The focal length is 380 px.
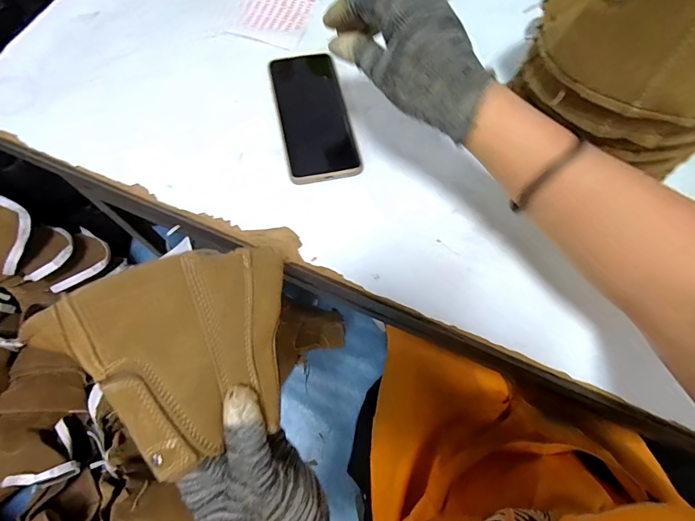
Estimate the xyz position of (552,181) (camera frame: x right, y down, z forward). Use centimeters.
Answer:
(14.7, -5.7, 27.1)

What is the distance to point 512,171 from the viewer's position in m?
0.279

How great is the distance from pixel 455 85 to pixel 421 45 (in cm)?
3.6

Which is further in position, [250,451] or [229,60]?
[229,60]

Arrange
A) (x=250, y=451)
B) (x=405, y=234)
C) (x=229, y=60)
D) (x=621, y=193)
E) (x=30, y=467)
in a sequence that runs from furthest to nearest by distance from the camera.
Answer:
(x=30, y=467) → (x=229, y=60) → (x=405, y=234) → (x=621, y=193) → (x=250, y=451)

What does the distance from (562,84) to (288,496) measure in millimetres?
341

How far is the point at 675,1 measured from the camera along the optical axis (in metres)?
0.217

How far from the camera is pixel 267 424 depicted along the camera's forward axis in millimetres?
245

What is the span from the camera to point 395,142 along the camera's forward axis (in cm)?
41.8

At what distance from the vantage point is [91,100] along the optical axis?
1.394 ft

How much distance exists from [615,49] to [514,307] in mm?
215

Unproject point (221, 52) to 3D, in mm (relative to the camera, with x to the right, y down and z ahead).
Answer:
(-150, -248, 450)

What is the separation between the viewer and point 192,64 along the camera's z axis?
44.7 centimetres

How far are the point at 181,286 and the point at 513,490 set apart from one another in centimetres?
37.0

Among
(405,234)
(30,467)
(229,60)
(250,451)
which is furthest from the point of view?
(30,467)

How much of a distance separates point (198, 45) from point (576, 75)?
409mm

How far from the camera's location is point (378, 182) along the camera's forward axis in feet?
1.290

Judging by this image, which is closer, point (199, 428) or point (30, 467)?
point (199, 428)

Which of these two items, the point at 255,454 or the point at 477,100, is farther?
the point at 477,100

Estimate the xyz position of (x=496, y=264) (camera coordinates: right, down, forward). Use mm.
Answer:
(143, 4, 363)

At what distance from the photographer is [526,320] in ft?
1.176

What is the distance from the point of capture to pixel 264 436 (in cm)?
22.9

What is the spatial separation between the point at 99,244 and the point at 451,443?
100.5 centimetres
